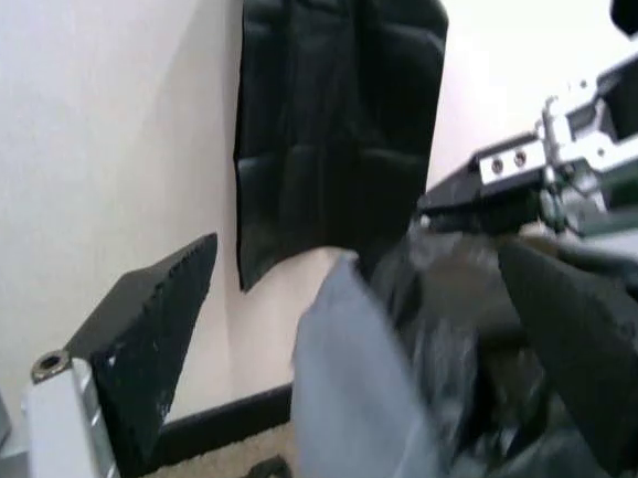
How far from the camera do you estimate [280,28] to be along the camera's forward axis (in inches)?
15.09

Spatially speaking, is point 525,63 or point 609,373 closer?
point 609,373

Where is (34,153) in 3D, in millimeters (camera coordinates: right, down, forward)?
(-268, -60, 342)

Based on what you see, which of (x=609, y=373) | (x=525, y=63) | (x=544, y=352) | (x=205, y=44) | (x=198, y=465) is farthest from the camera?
(x=525, y=63)

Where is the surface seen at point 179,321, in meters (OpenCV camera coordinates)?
(-0.038, 0.017, 0.097)

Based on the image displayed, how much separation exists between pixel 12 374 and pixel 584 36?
3.405 feet

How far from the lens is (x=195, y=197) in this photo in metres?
0.425

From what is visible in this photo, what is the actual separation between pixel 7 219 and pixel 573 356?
0.444 meters

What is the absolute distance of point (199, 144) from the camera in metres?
0.414

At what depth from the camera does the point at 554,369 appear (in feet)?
0.306

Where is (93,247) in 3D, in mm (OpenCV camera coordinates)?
(-240, 7, 384)

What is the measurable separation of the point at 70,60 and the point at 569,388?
0.418 meters

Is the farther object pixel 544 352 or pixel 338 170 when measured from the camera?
pixel 338 170

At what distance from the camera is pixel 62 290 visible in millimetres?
380

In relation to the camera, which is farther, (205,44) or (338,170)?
(338,170)

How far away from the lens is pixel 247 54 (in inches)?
13.63

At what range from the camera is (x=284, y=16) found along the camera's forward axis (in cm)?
38.5

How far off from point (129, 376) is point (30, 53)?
36.2 cm

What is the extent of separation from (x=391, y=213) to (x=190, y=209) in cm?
26.9

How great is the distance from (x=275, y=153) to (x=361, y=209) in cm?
15.2

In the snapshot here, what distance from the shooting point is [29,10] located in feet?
1.042

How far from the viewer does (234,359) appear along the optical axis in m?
0.506

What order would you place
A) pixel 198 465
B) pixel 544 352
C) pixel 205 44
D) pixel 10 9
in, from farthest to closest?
pixel 198 465 → pixel 205 44 → pixel 10 9 → pixel 544 352
